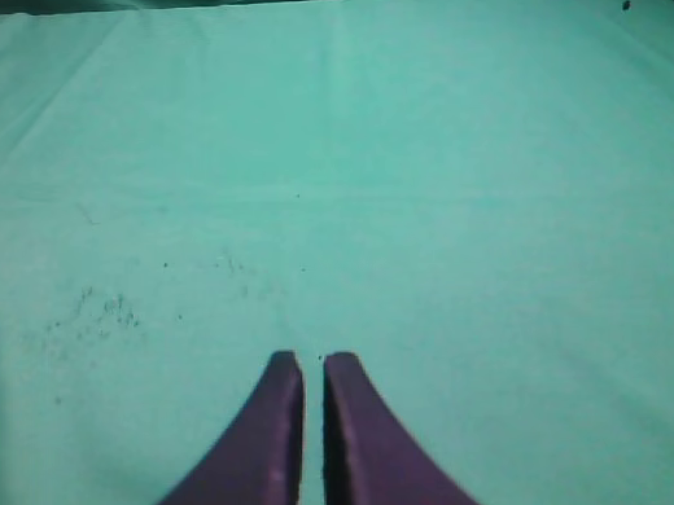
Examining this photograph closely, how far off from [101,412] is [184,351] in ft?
0.14

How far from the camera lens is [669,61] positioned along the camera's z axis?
47.8 centimetres

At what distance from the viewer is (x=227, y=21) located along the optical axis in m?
0.61

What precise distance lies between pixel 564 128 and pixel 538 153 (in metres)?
0.04

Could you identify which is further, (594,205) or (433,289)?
(594,205)

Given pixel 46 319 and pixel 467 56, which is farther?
pixel 467 56

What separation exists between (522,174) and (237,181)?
175mm

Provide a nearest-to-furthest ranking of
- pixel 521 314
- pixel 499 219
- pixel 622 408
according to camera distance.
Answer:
1. pixel 622 408
2. pixel 521 314
3. pixel 499 219

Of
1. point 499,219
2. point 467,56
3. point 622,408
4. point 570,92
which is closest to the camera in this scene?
point 622,408

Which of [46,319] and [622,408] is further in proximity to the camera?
[46,319]

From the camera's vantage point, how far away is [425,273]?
0.32m

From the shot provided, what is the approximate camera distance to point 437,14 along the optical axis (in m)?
0.58

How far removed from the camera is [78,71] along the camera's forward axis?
54.9 cm

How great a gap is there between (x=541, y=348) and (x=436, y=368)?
0.05 m

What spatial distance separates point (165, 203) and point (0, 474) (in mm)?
178

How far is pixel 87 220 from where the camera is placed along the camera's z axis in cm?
38.0

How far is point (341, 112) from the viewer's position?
456 mm

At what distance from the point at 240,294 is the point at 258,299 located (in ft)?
0.03

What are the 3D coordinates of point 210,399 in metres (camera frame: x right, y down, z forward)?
(-0.054, 0.063, 0.276)

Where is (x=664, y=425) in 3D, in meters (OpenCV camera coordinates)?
(0.124, 0.065, 0.253)

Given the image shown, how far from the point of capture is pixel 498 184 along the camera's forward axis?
0.38 m

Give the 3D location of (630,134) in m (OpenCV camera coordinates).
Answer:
(0.185, -0.075, 0.408)

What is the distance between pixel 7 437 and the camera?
0.27 metres
